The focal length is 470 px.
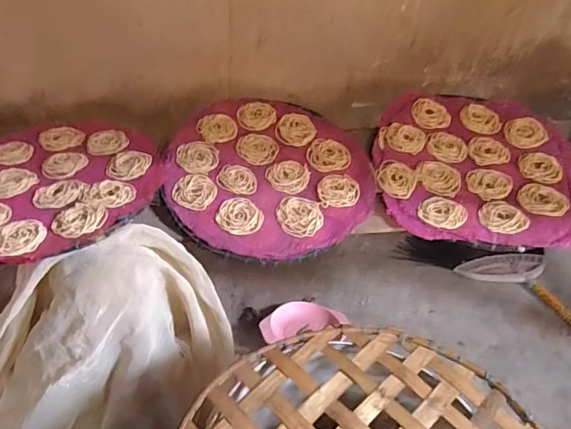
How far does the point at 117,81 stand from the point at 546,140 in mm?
906

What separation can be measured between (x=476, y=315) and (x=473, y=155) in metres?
0.397

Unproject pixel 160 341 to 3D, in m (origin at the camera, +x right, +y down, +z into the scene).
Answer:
(-0.172, 0.173, 0.631)

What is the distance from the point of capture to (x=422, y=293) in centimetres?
109.8

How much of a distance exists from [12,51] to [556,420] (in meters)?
1.342

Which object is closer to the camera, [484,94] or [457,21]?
[457,21]

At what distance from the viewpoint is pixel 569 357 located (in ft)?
3.256

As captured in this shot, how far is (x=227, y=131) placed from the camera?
0.859 metres

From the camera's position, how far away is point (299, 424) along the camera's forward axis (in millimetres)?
476

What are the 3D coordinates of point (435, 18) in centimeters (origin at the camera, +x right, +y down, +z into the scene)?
(31.9, -41.8, 101.7)

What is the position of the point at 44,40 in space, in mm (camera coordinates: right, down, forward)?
(-524, -377, 992)

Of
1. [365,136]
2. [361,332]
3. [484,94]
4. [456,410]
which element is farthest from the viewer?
[484,94]

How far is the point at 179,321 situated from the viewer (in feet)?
2.368

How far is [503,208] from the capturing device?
2.586 ft

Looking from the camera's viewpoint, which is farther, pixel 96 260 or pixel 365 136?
pixel 365 136

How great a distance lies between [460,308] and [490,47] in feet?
1.922

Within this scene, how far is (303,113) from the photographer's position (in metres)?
0.894

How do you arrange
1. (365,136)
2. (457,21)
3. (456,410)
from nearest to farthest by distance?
(456,410), (365,136), (457,21)

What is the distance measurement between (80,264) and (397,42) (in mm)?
812

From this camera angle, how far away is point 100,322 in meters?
0.578

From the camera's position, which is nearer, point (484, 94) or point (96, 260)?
point (96, 260)

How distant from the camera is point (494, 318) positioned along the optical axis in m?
1.064

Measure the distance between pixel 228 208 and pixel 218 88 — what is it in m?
0.438
